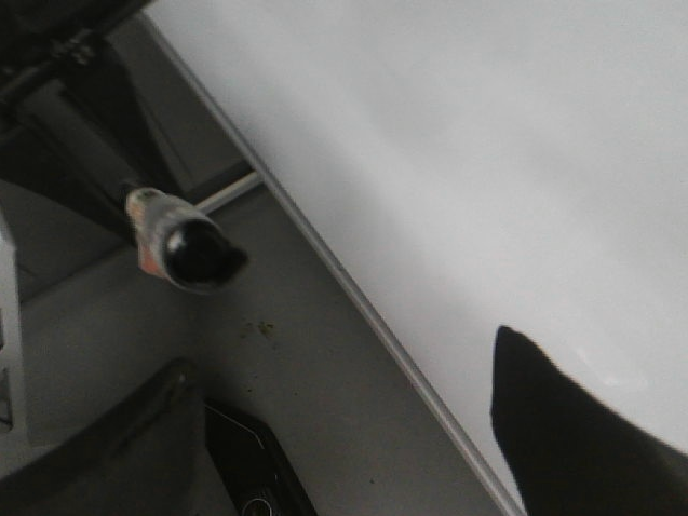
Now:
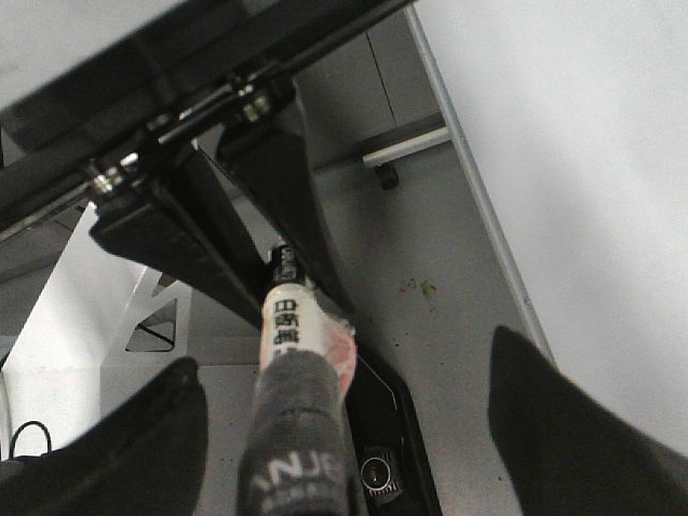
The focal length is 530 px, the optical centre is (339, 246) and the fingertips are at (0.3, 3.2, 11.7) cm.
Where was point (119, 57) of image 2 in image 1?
out of view
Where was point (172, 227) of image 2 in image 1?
[40, 148]
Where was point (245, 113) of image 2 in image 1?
[76, 59]
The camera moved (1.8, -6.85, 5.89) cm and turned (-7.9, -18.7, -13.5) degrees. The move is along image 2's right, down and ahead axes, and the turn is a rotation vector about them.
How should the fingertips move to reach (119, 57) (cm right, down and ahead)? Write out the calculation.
Match in image 1: out of view, so can't triangulate
Depth by eye ≈ 10.9 cm
Right of the camera = (x - centre x) * depth / focal length = (119 - 339) * 10.9 / 530 = -4.5 cm
Down from the camera = (y - centre y) * depth / focal length = (57 - 246) * 10.9 / 530 = -3.9 cm
Offset = (right, down, depth) - fingertips = (-4.5, -3.9, 10.9) - (0.3, 3.2, 11.7) = (-4.8, -7.1, -0.8) cm
Between the fingers? no
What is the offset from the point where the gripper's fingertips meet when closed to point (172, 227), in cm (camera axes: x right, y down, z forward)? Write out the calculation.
Match in image 1: (40, 148)
Lens distortion: small
With the camera's turn undone = (40, 148) rotated by (7.9, 18.7, 13.5) degrees = (266, 41)
Parallax in y = 41 - 227 = -186 px
Pixels from centre = 41 - 246 = -205 px
Depth = (focal length * move down - pixels from centre * move ahead) / parallax = (530 * (-6.85) - (-205) * 5.89) / (-186) = (-3630.5 - (-1207.45)) / (-186) = -2423.05 / (-186) = 13.0 cm
Right of the camera = (x - centre x) * depth / focal length = (172 - 339) * 13.0 / 530 = -4.1 cm
Down from the camera = (y - centre y) * depth / focal length = (227 - 246) * 13.0 / 530 = -0.5 cm
Offset = (right, down, depth) - fingertips = (-4.1, -0.5, 13.0) - (0.3, 3.2, 11.7) = (-4.4, -3.7, 1.3) cm
Between the fingers? no
